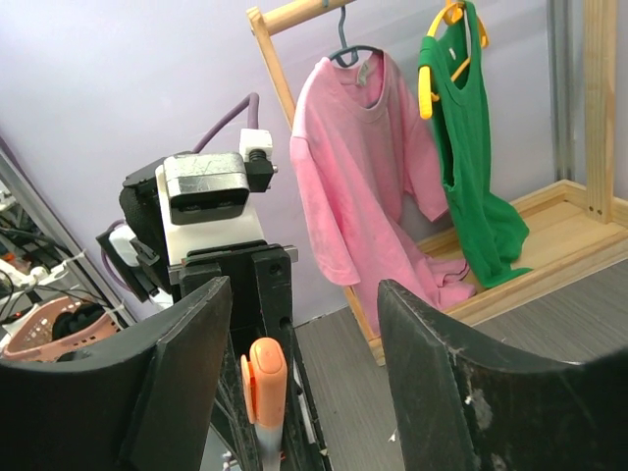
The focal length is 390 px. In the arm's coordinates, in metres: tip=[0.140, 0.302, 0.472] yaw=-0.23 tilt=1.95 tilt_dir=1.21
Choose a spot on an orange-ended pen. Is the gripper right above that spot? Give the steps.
Orange-ended pen: at (265, 373)
Where the gripper would land: below the picture
Gap right in the picture ≈ -0.028 m
Gap up in the picture ≈ -0.007 m, ignoring height (the point only appears above the landing spot because of the viewpoint)
Picture right, in the arm's axes = (cos(yaw), sin(yaw)) = (cos(-0.23), sin(-0.23)) = (0.974, -0.228)
Picture up, in the arm's axes = (-sin(yaw), cos(yaw)) = (0.228, 0.974)
Move = gap right × picture right + gap up × picture up = -0.028 × (0.974, -0.228) + (-0.007) × (0.228, 0.974) = (-0.029, 0.000) m
Target = tip + move = (0.140, 0.302) + (-0.029, 0.000) = (0.111, 0.302) m
Distance to move = √((-0.029)² + 0.000²) = 0.029 m
Lined up (within 0.02 m)? 0.029 ≥ 0.02, so no
